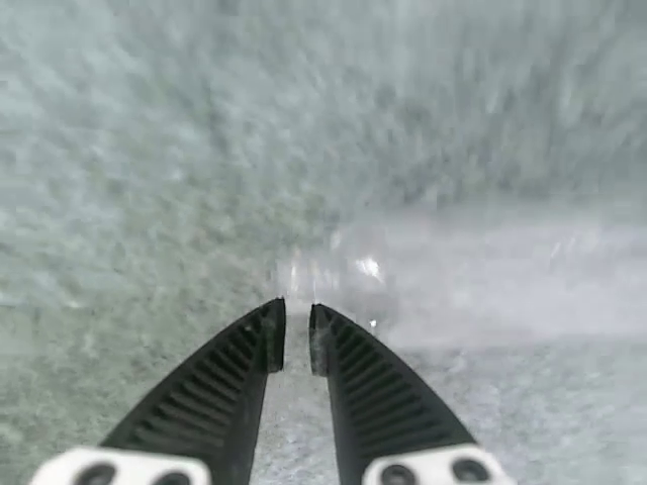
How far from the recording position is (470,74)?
0.137m

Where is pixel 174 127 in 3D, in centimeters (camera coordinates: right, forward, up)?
(-4.7, 13.7, 3.4)

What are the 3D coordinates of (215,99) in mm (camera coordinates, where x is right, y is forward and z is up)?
(-35, 135, 42)

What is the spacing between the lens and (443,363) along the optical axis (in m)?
0.175

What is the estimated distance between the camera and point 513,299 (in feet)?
0.548

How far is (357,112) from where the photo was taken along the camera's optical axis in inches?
5.47

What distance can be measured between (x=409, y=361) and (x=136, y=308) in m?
0.100

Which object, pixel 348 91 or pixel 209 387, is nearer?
pixel 209 387

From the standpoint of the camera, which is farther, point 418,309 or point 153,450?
point 418,309

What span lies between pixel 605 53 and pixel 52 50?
16.1 cm

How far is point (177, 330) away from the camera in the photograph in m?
0.161

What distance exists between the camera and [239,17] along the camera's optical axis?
128 mm

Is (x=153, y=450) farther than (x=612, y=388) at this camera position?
No

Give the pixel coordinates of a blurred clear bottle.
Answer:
(454, 273)

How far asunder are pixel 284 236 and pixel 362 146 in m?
0.039

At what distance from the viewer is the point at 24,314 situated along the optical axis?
154mm

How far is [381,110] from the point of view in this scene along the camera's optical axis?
0.139 metres

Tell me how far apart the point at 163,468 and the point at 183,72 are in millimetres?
105
